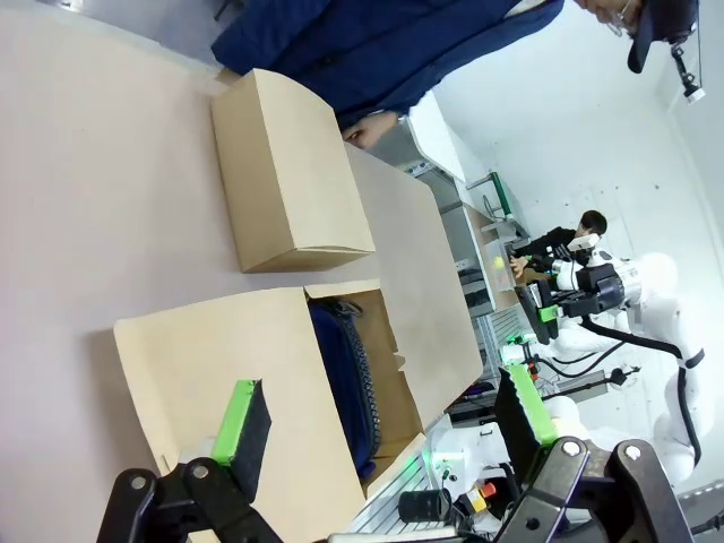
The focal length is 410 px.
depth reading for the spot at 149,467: 29.9 cm
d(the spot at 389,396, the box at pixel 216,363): 32.8 cm
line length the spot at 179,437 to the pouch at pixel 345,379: 21.8 cm
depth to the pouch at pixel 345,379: 45.4 cm
